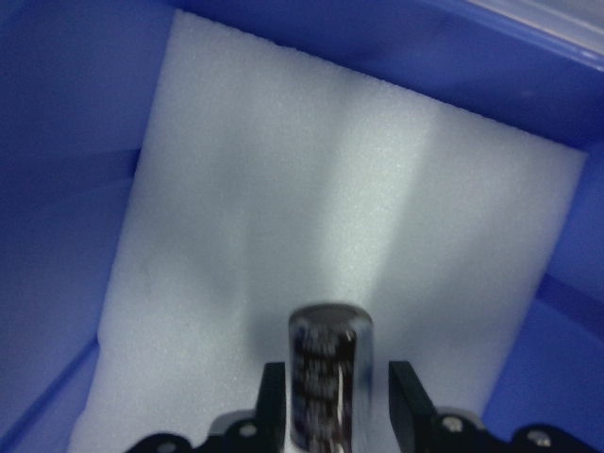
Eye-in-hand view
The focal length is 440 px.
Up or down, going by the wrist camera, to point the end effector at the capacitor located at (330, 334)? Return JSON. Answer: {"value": "up"}
